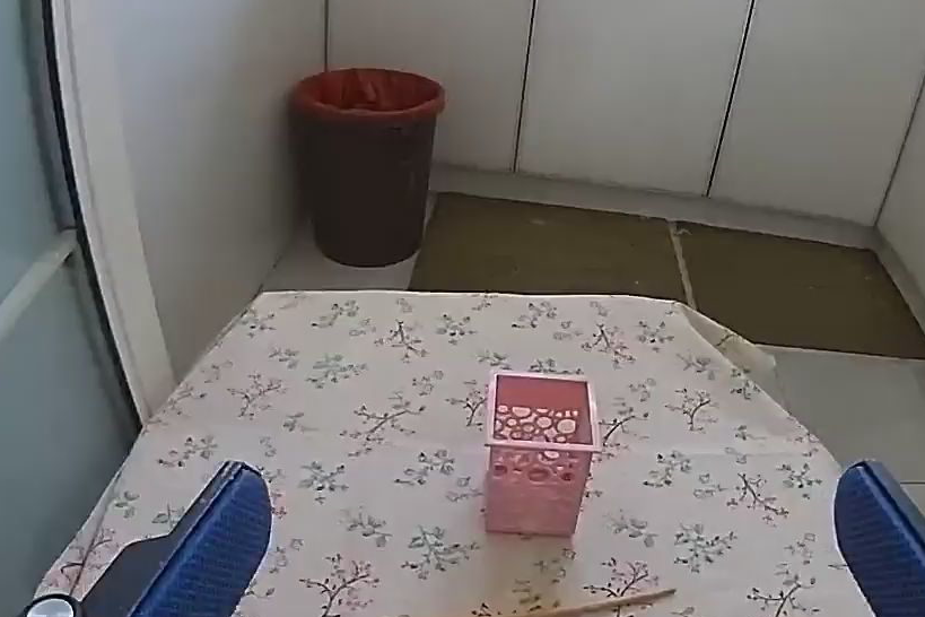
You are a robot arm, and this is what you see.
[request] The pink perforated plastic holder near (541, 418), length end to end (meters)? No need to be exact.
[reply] About 0.12 m.
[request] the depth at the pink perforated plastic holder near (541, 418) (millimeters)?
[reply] About 510 mm from the camera.
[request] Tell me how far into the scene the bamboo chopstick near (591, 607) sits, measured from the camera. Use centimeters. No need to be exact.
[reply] Roughly 45 cm from the viewpoint.
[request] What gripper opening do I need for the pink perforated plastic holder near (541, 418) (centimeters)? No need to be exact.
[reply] Something like 7 cm.
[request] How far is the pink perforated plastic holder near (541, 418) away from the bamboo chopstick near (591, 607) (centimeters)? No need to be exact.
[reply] Just about 14 cm.
